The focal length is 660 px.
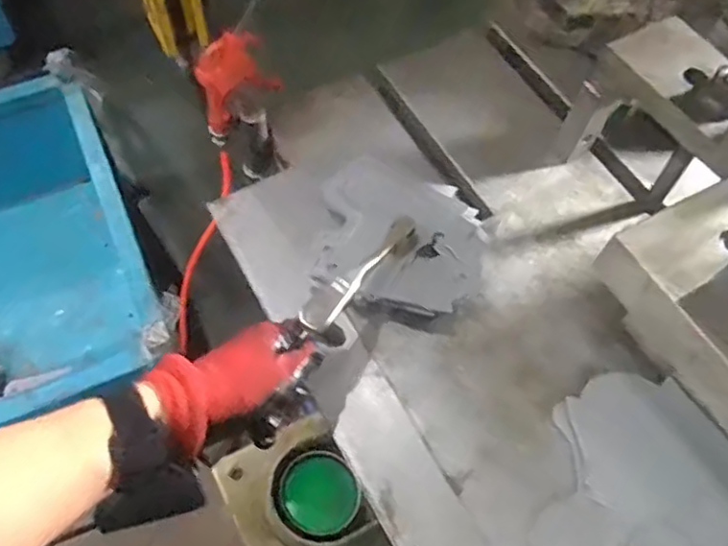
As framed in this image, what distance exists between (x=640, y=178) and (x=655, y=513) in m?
0.332

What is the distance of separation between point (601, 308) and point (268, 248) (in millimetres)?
311

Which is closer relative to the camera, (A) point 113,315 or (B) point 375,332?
(B) point 375,332

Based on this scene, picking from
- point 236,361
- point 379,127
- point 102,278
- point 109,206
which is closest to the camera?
point 236,361

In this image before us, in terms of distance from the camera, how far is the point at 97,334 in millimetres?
1350

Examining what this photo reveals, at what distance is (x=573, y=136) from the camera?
669mm

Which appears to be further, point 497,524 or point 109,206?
point 109,206

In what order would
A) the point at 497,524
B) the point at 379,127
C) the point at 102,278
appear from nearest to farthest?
the point at 497,524, the point at 379,127, the point at 102,278

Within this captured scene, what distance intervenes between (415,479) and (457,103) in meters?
0.412

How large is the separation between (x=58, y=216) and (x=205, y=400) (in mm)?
1290

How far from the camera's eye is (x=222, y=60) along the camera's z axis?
2.126 feet

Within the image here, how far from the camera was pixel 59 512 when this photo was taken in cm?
38.3

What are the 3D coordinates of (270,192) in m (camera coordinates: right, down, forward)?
(-0.094, -0.081, 0.656)

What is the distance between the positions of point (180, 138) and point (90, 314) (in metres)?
0.700

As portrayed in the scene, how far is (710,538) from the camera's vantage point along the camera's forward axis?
19.78 inches

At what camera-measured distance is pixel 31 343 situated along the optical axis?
1.483 metres

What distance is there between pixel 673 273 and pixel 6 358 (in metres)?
1.461

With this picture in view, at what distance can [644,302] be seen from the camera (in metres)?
0.476

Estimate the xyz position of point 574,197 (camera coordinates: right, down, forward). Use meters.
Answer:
(0.214, -0.078, 0.683)

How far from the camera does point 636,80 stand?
57.5 cm

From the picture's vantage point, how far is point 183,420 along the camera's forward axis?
41.8 centimetres

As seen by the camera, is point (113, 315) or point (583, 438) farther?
point (113, 315)

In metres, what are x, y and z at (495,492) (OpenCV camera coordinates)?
(0.103, 0.173, 0.535)
